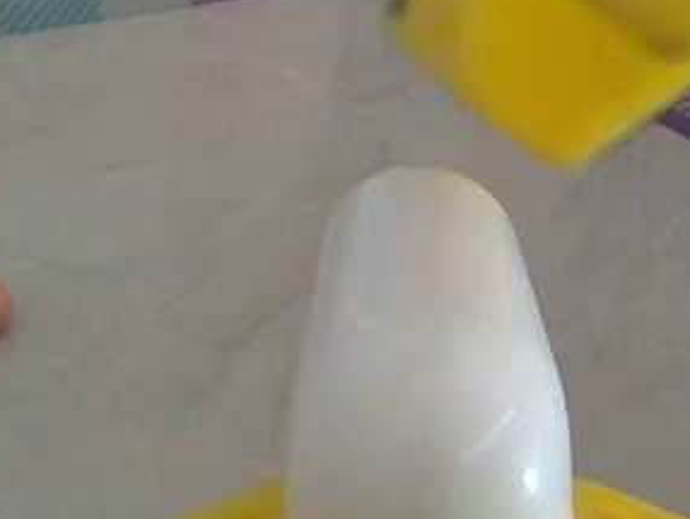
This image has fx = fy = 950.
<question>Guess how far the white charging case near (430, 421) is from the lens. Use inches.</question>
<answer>2.5 inches</answer>
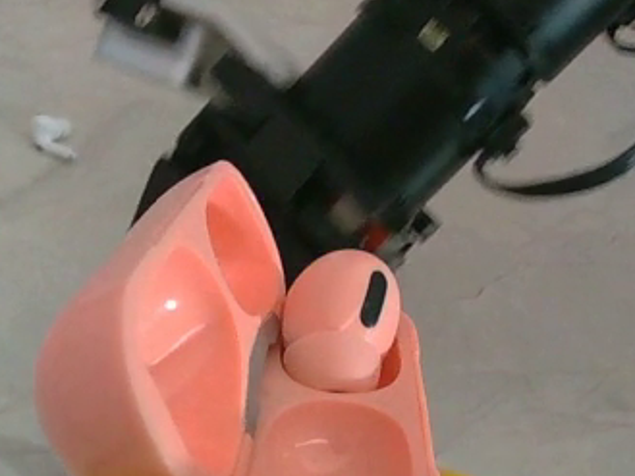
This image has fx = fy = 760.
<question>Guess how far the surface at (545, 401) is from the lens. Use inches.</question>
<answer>15.9 inches</answer>
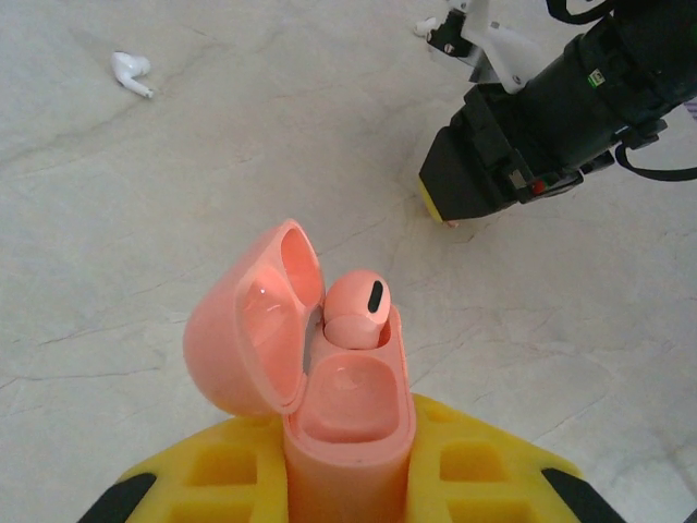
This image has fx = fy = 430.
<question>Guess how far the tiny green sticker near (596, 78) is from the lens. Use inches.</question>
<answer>7.9 inches</answer>
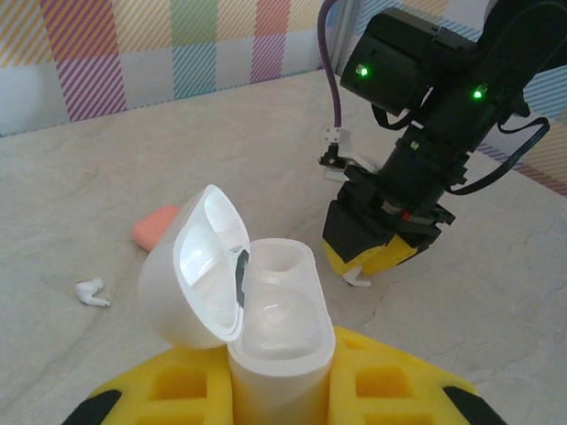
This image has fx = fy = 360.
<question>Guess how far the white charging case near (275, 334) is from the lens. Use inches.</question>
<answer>2.8 inches</answer>
